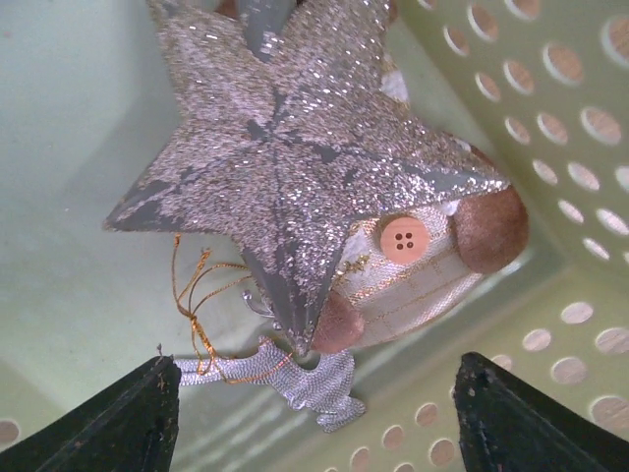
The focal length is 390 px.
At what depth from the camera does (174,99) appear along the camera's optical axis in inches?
4.85

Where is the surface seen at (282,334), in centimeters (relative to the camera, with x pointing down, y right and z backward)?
(3.5, -1.1, -14.4)

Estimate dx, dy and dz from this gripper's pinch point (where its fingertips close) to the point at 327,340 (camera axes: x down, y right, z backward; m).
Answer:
(-0.001, 0.004, -0.034)

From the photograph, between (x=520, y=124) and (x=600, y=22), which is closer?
(x=600, y=22)

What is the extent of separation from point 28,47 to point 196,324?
0.103m

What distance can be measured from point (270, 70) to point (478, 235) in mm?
78

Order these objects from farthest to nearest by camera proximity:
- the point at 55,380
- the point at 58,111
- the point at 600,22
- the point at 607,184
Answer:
the point at 55,380 → the point at 58,111 → the point at 607,184 → the point at 600,22

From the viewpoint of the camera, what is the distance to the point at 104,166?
12.9cm

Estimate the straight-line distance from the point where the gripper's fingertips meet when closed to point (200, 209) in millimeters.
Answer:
51

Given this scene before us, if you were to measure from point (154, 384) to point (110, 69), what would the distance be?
0.318 feet

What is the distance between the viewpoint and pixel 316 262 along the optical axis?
0.097m

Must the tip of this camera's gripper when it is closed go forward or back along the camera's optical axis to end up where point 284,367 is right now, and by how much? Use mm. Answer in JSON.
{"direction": "forward", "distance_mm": 53}

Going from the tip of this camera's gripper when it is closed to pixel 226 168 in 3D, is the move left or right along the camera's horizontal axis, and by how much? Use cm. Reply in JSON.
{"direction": "left", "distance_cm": 2.2}

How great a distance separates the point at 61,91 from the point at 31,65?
1.1 centimetres

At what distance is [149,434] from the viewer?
82mm

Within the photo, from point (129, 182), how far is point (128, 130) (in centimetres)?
1.7

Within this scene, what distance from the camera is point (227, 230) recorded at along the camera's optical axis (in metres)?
0.098

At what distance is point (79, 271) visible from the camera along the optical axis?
0.139 metres

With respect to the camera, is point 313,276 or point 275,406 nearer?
point 313,276

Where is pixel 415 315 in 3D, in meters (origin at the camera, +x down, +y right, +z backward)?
(0.026, 0.035, -0.133)

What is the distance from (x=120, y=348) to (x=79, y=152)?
7.4 centimetres

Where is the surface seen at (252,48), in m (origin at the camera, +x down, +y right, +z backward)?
(-0.046, -0.015, -0.092)

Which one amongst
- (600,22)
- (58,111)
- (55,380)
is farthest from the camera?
(55,380)

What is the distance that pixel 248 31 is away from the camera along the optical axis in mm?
92

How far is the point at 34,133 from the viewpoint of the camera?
0.410 ft

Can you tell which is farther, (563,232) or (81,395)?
(81,395)

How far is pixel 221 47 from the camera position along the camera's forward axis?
9.2 cm
